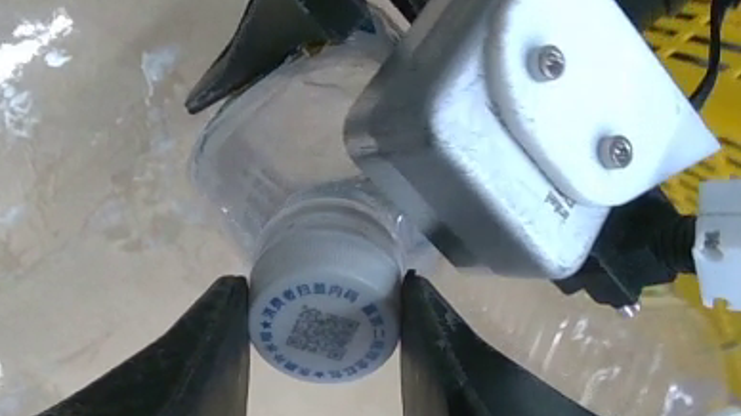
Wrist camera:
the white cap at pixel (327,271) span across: 2.7 cm
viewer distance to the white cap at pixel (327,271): 13.4 cm
